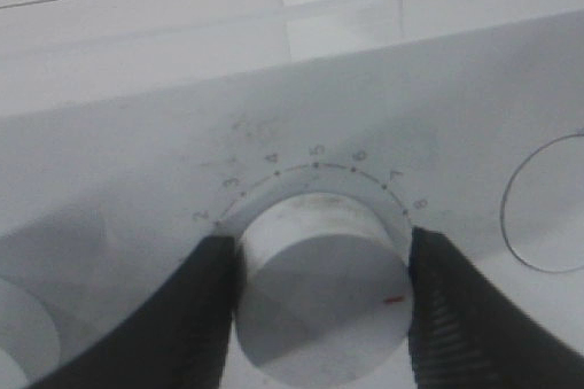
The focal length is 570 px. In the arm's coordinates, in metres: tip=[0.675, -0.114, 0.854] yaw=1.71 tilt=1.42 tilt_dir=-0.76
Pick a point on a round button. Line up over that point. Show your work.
Round button: at (570, 204)
Spot straight below the gripper: (320, 281)
Offset right in the image ≈ -0.009 m, after correcting for the viewing angle (in raw pixels, the point is right of the landing spot)
Offset up in the image ≈ -0.006 m, after correcting for the viewing angle (in raw pixels, the point is above the landing spot)
Image right, in the arm's axes = (cos(yaw), sin(yaw)) = (cos(1.71), sin(1.71)) = (-0.139, 0.990)
Image up, in the arm's axes = (-sin(yaw), cos(yaw)) = (-0.990, -0.139)
Move = offset right * image right + offset up * image up = -0.009 * (-0.139, 0.990) + (-0.006) * (-0.990, -0.139) = (0.007, -0.008) m
Target = tip + move = (0.675, -0.114) + (0.007, -0.008) = (0.682, -0.122) m
Distance to move = sqrt(0.007^2 + (-0.008)^2) = 0.011 m
Lined up to begin with (within 0.02 m)? 0.011 < 0.02, so yes
